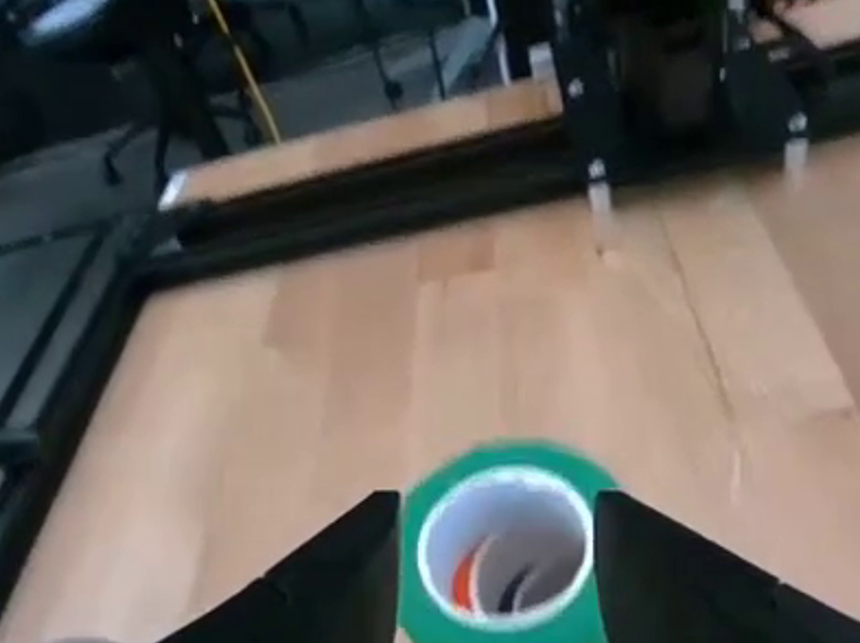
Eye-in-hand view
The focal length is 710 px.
Which way should you move, and how far in each direction, so you point directly at the green top roll at (x=513, y=571)?
Right 1.1 cm; down 4.6 cm.
How far from the camera would you say the green top roll at (x=513, y=571) is?
17.7 cm.
